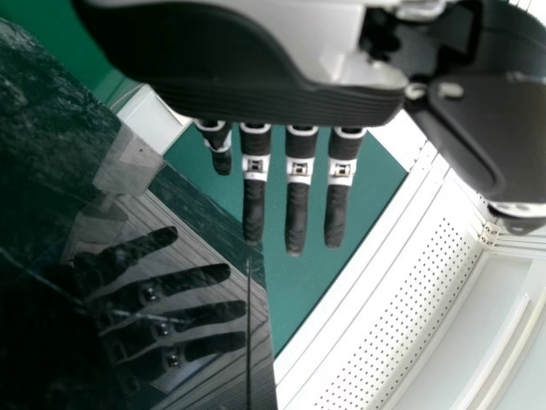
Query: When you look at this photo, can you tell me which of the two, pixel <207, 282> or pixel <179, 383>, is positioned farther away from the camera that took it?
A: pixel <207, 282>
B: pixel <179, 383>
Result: A
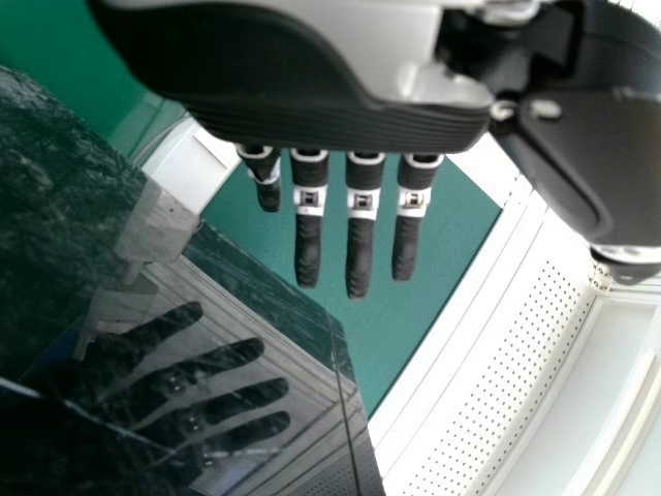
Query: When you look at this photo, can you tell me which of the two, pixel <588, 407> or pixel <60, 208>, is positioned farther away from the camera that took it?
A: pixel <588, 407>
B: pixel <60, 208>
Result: A
